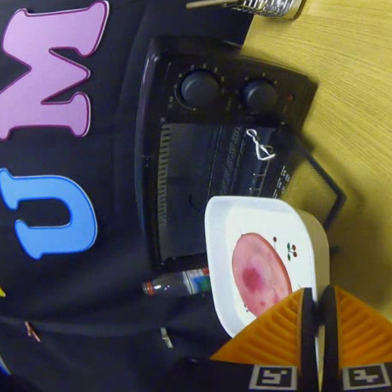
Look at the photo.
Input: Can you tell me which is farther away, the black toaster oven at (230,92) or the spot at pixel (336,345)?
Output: The black toaster oven at (230,92)
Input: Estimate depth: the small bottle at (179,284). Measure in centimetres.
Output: 51.4 centimetres
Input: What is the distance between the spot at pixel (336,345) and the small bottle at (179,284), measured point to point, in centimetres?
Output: 45.9 centimetres
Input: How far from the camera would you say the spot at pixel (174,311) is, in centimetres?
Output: 89.4 centimetres
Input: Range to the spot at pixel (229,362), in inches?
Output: 3.0 inches
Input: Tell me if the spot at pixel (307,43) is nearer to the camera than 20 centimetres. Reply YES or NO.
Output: NO
